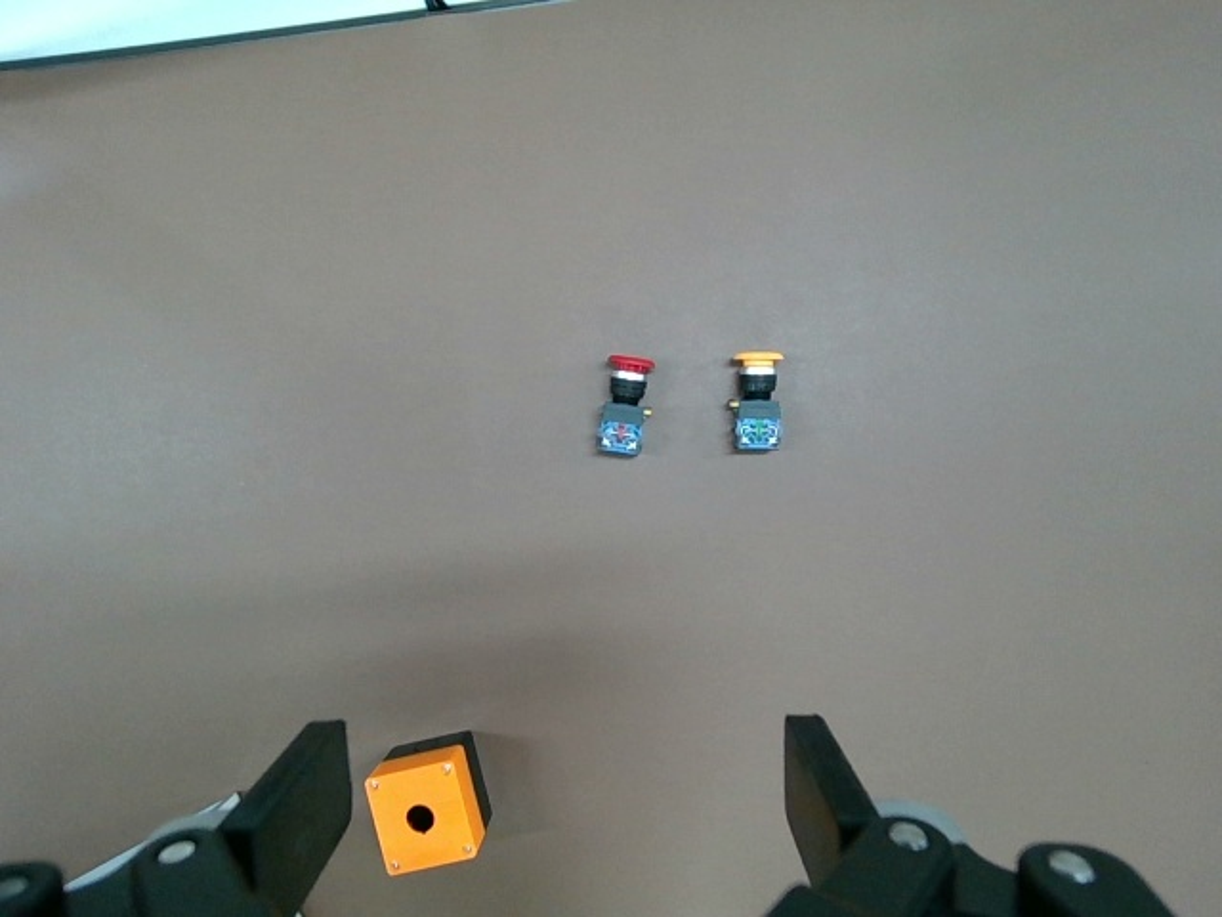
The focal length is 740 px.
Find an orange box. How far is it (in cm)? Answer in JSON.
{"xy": [426, 791], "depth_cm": 55.7}
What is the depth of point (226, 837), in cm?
11.4
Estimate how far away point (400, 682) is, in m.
0.620
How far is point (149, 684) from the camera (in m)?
0.629
